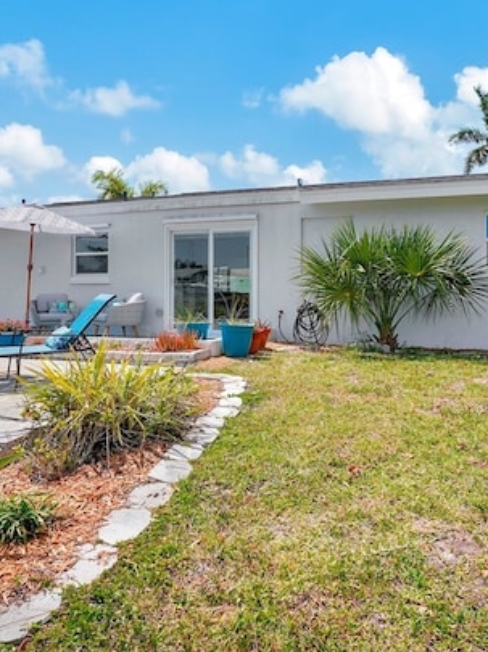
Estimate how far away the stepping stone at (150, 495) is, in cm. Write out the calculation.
Edges: (130, 493), (170, 496)
Physical span ≈ 26.8 cm
Span in pixels = √((170 - 130)² + (496 - 493)²) = 40 px
Focal length ≈ 510 px
Depth = focal length × physical span / span in pixels = 510 × 26.8 / 40 = 341.7 cm
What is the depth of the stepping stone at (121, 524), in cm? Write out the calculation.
Edges: (98, 533), (152, 516)
Physical span ≈ 33.3 cm
Span in pixels = √((152 - 98)² + (533 - 516)²) = 57 px
Depth = focal length × physical span / span in pixels = 510 × 33.3 / 57 = 297.9 cm
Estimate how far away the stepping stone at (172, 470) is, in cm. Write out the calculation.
Edges: (150, 470), (189, 473)
Physical span ≈ 28.4 cm
Span in pixels = √((189 - 150)² + (473 - 470)²) = 39 px
Depth = focal length × physical span / span in pixels = 510 × 28.4 / 39 = 371.4 cm
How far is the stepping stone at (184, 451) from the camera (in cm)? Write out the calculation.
Edges: (167, 451), (201, 453)
Physical span ≈ 28.0 cm
Span in pixels = √((201 - 167)² + (453 - 451)²) = 34 px
Depth = focal length × physical span / span in pixels = 510 × 28.0 / 34 = 420.0 cm
